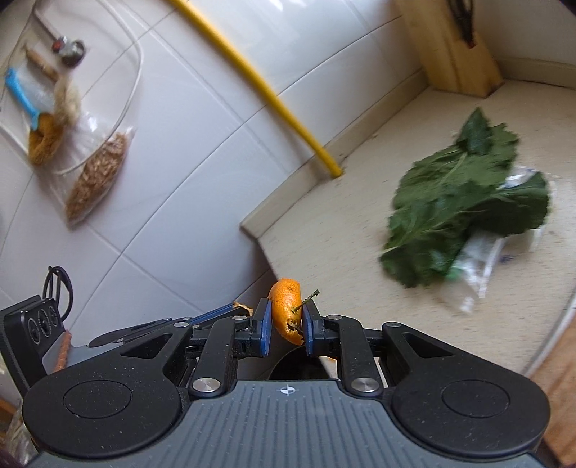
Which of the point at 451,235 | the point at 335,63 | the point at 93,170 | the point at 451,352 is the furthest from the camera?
the point at 335,63

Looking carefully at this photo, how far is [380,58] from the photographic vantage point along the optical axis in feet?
1.386

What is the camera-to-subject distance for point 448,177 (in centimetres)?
27.0

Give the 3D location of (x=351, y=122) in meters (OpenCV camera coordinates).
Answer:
(0.118, -0.231, 0.467)

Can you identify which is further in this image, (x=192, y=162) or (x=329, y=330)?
(x=192, y=162)

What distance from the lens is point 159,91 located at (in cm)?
34.3

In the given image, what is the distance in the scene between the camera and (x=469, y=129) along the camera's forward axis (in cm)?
28.0

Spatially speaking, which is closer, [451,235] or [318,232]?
[451,235]

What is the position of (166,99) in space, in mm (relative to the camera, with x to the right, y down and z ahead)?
(-195, -230, 353)

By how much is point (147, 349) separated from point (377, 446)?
0.073m

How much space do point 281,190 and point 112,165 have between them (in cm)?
29.4

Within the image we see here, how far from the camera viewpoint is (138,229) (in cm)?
43.0

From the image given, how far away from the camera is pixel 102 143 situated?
31.8 cm

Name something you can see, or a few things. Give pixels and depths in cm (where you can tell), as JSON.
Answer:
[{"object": "bigger orange peel chunk", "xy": [285, 310], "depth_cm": 13.1}, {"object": "green leaves", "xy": [464, 202]}, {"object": "crumpled plastic wrapper", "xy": [482, 256], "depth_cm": 19.4}]

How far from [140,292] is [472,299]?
542mm

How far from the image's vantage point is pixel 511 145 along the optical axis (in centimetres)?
23.4

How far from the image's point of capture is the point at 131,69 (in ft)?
1.007

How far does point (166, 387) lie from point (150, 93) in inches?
17.29
